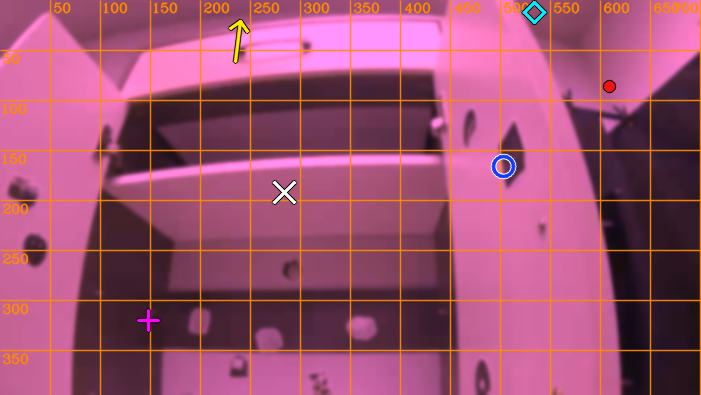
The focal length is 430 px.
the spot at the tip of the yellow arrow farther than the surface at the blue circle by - 59.6 inches.
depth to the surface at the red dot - 59.8 inches.
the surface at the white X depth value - 23.4 inches.
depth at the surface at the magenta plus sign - 24.2 inches.
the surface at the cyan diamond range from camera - 70.4 inches.
